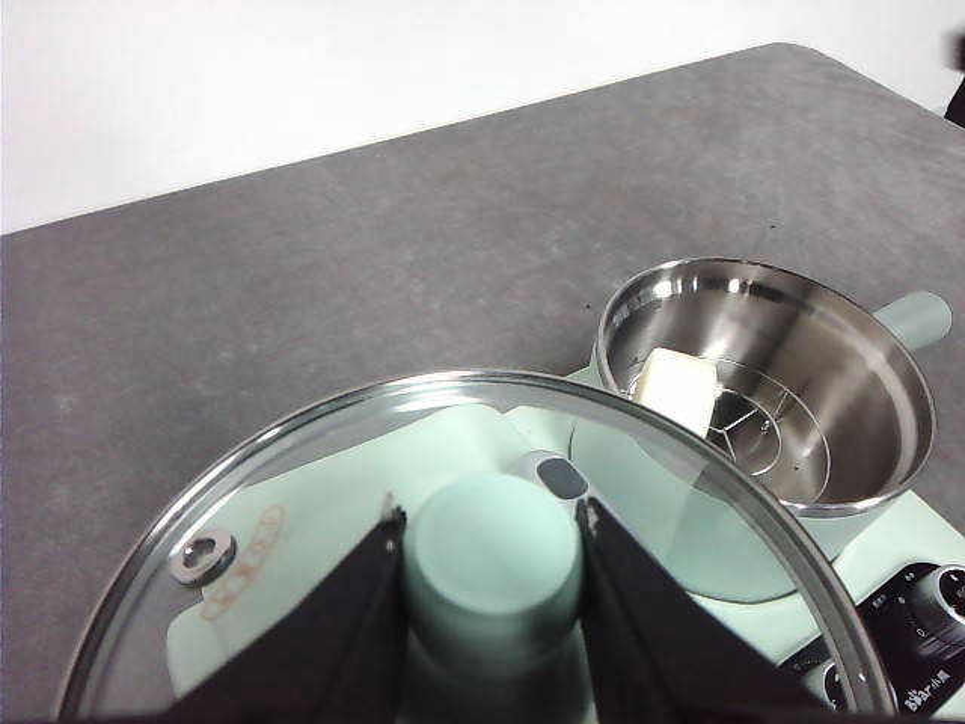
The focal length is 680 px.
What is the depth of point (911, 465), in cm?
30.3
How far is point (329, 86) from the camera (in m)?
0.623
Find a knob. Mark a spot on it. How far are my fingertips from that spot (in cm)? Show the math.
Where the fingertips would meet: at (499, 527), depth: about 12.3 cm
Knob: at (940, 592), depth: about 32.6 cm
Ahead = object depth - fingertip depth = 32.6 - 12.3 = 20.3 cm
Right of the fingertips: about 21.1 cm
Down from the fingertips: about 8.0 cm
Distance = sqrt(ahead^2 + right^2 + down^2) = sqrt(20.3^2 + 21.1^2 + 8.0^2) = 30.4 cm
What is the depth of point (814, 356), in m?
0.376
